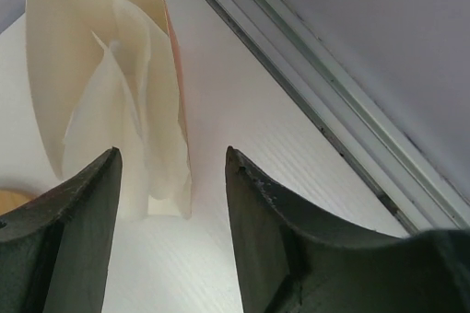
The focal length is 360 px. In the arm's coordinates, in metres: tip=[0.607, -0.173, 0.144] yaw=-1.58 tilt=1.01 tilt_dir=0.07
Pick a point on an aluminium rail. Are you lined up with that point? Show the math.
Aluminium rail: pixel (312, 78)
Spot straight below the gripper: (196, 156)
Offset right in the picture ~ 0.087 m
Offset up in the picture ~ 0.059 m
Picture right, in the arm's axes = (cos(yaw), sin(yaw)) = (cos(-1.58), sin(-1.58)) = (-0.009, -1.000)
Picture up, in the arm's axes = (-sin(yaw), cos(yaw)) = (1.000, -0.009)
Move = offset right * picture right + offset up * picture up = 0.087 * (-0.009, -1.000) + 0.059 * (1.000, -0.009) = (0.058, -0.088) m
Target = tip + move = (0.607, -0.173) + (0.058, -0.088) = (0.665, -0.261) m
Distance to move = sqrt(0.058**2 + (-0.088)**2) = 0.105 m
Lined up (within 0.02 m)? 0.105 >= 0.02, so no
